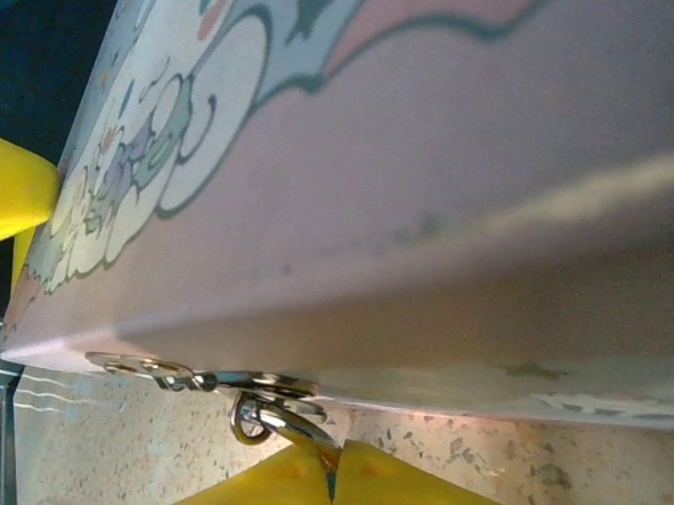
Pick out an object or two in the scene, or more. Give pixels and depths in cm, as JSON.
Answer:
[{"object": "key", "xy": [317, 448], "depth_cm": 8.3}, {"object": "tin box", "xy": [457, 156], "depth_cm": 1.9}]

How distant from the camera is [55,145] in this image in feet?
1.94

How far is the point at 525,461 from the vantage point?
9.1 centimetres

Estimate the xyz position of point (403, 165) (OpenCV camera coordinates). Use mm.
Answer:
(3, -4, 22)

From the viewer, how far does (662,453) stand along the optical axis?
0.07 meters

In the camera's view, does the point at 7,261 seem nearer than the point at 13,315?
No

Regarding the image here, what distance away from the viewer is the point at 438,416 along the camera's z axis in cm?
10.8

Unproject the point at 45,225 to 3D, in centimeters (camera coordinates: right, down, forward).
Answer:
(-7.5, -0.7, 13.2)

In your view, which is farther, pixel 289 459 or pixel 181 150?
pixel 289 459

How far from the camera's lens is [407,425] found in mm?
114

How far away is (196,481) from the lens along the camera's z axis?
0.580 ft

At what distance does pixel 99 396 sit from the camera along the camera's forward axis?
0.30 m

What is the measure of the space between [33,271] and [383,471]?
92 mm

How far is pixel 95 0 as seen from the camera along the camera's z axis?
59.0 cm

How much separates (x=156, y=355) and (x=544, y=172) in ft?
0.17

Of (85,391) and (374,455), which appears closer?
(374,455)

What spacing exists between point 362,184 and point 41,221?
0.13 m

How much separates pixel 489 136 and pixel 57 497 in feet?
1.18
